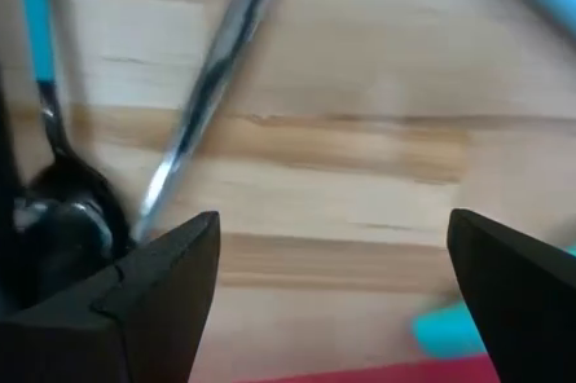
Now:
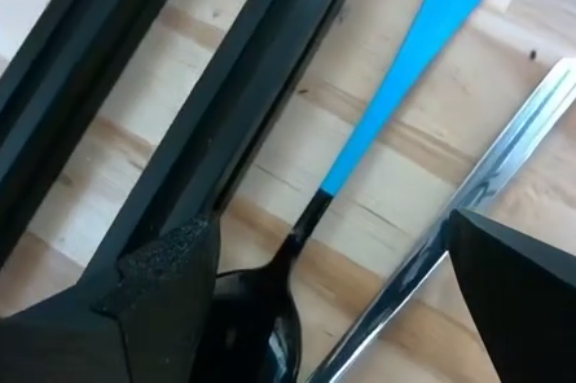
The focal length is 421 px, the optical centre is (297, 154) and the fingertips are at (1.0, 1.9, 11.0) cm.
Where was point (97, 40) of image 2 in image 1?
out of view
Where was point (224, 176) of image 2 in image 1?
out of view
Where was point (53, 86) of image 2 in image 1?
out of view
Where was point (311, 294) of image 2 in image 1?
[113, 146]
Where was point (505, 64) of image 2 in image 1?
out of view
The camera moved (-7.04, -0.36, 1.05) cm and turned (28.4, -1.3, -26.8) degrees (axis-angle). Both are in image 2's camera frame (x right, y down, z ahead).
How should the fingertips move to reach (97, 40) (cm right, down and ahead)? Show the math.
Match in image 1: out of view, so can't triangulate
Depth by eye ≈ 12.4 cm
Right of the camera = (x − centre x) × depth / focal length = (97 − 297) × 12.4 / 421 = -5.9 cm
Down from the camera = (y − centre y) × depth / focal length = (40 − 154) × 12.4 / 421 = -3.4 cm
From the fingertips = (right, down, depth) − fingertips = (-5.9, -3.4, 12.4) − (1.0, 1.9, 11.0) = (-6.9, -5.3, 1.4) cm
If I closed now, would that point be between the fingertips? no
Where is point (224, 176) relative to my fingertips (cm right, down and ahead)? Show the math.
Match in image 1: out of view, so can't triangulate
Depth by eye ≈ 11.6 cm
Right of the camera = (x − centre x) × depth / focal length = (224 − 297) × 11.6 / 421 = -2.0 cm
Down from the camera = (y − centre y) × depth / focal length = (176 − 154) × 11.6 / 421 = 0.6 cm
From the fingertips = (right, down, depth) − fingertips = (-2.0, 0.6, 11.6) − (1.0, 1.9, 11.0) = (-3.0, -1.3, 0.6) cm
If I closed now, would that point be between the fingertips? maybe
